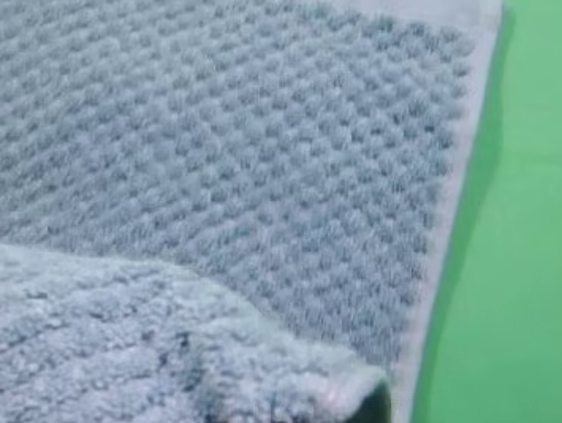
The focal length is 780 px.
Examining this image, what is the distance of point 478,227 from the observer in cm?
26.7

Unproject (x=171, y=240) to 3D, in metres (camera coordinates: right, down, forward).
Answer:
(-0.035, 0.009, 0.245)

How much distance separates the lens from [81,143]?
10.02 inches

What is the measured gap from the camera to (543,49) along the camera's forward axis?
0.29 m

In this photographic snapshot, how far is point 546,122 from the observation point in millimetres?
278

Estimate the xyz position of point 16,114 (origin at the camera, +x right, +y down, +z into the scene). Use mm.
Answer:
(-88, -32, 261)

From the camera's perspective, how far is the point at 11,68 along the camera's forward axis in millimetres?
265

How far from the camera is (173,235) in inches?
9.67

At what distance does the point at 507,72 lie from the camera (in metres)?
0.28

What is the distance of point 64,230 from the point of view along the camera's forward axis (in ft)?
0.81

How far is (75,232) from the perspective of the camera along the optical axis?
246 millimetres

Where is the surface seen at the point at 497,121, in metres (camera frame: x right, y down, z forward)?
(0.075, -0.031, 0.277)
